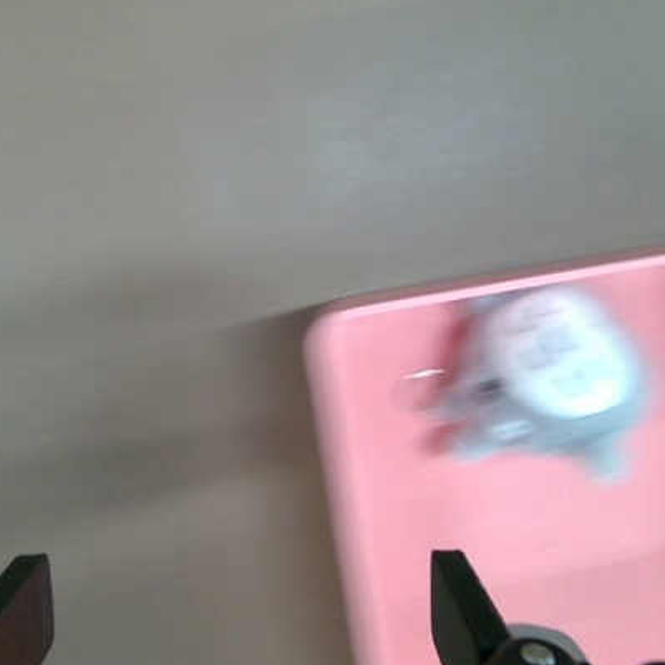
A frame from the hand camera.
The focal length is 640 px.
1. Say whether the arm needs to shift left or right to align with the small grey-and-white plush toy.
right
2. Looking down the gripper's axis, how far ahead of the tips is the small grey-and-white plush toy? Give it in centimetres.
14.3
